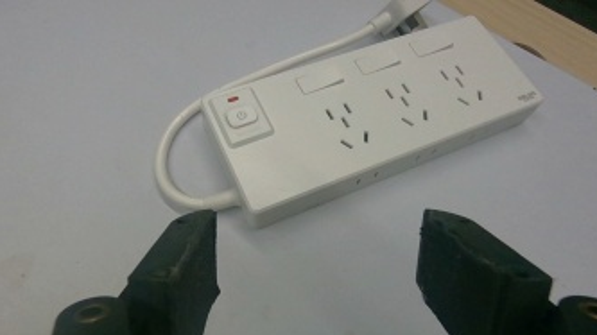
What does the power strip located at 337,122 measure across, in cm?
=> 8.8 cm.
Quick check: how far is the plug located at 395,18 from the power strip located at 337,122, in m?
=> 0.105 m.
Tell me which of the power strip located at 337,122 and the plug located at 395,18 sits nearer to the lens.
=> The power strip.
